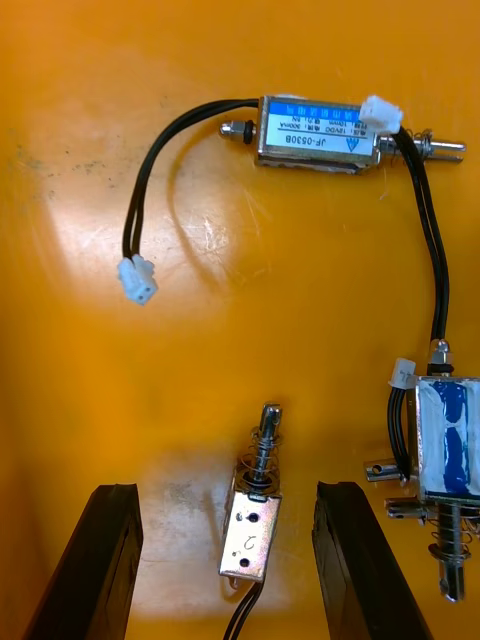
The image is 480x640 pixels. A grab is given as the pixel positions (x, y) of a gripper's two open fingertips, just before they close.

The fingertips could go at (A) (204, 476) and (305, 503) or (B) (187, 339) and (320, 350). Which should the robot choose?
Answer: A

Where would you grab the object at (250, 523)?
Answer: [[197, 465], [316, 488]]

